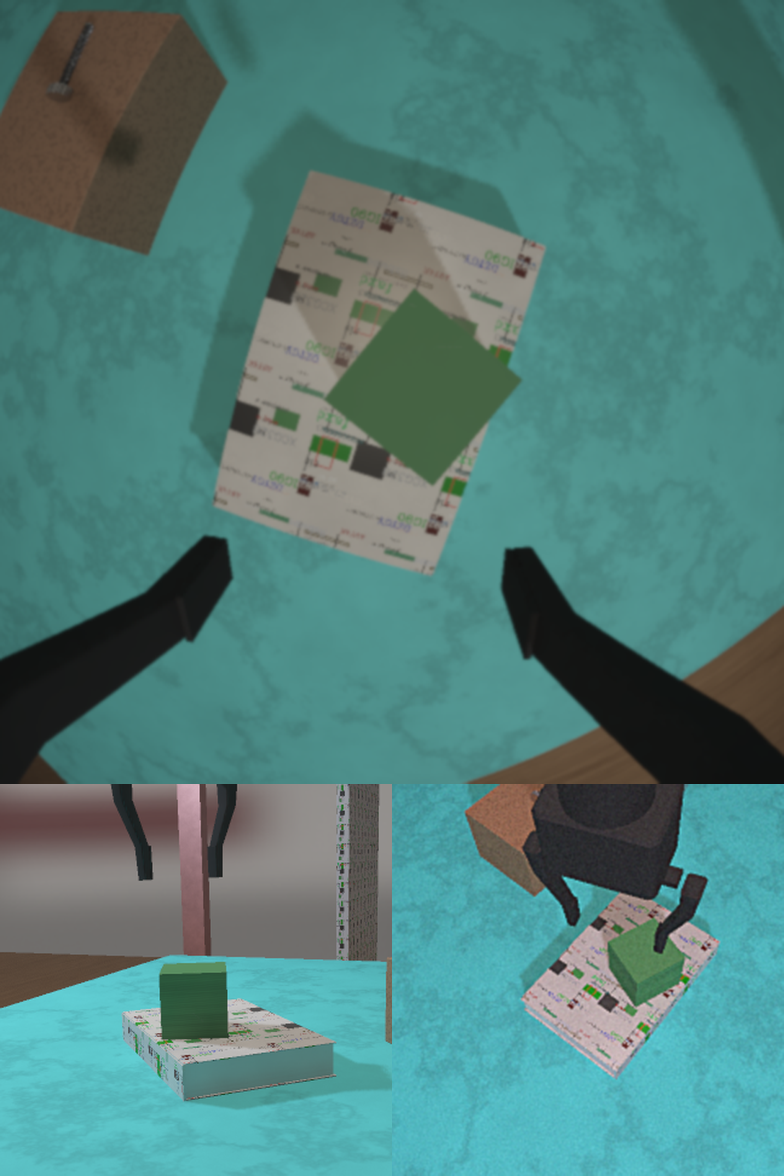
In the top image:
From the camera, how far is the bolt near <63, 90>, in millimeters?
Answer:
Roughly 153 mm.
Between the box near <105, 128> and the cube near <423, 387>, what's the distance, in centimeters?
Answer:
~19.0 cm
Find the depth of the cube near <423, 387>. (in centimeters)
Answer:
It's roughly 17.2 cm from the lens.
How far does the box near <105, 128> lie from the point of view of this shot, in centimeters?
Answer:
Close to 16.6 cm.
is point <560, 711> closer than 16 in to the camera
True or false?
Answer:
true
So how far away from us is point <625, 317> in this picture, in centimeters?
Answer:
Somewhere near 24.6 cm.
